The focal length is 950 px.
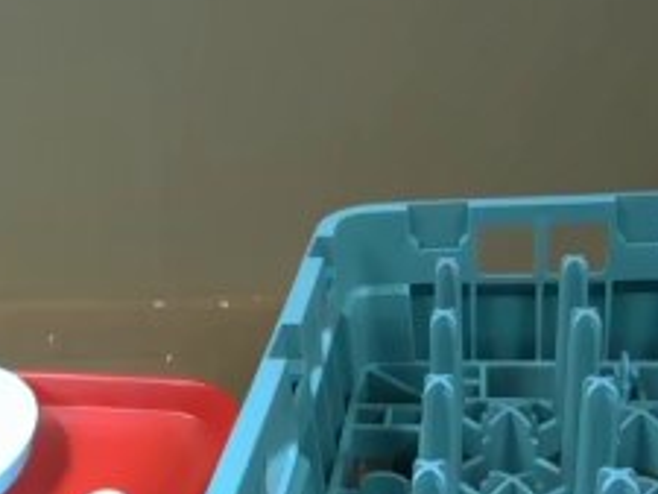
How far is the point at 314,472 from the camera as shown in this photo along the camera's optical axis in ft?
1.186

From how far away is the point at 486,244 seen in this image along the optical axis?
489 mm

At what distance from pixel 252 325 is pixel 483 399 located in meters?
0.189

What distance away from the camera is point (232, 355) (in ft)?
1.842

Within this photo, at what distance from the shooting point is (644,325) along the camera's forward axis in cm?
47.7

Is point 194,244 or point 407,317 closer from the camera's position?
point 407,317

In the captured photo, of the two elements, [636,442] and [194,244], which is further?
[194,244]

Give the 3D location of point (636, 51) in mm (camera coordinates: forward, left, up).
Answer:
(561, -166, 106)

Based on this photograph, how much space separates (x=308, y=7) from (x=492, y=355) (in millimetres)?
234

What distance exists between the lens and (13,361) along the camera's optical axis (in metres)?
0.574

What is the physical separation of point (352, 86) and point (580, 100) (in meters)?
0.129

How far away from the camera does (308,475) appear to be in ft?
1.163

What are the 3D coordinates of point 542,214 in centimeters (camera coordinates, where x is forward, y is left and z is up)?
(46.8, -9.8, 1.4)

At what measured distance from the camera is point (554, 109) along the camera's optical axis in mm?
577

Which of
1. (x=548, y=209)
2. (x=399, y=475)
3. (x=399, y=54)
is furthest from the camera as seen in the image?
(x=399, y=54)

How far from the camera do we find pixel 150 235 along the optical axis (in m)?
0.629

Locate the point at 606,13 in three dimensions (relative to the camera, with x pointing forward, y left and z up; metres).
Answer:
(0.556, -0.148, 0.126)

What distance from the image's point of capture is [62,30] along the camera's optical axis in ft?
1.935

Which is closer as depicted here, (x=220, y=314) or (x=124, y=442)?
(x=124, y=442)

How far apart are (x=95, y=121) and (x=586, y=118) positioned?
0.297 m

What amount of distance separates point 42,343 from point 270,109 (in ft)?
0.681

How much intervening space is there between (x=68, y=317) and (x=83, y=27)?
0.190m

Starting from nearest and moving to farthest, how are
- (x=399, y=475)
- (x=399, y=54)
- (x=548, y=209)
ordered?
(x=399, y=475)
(x=548, y=209)
(x=399, y=54)
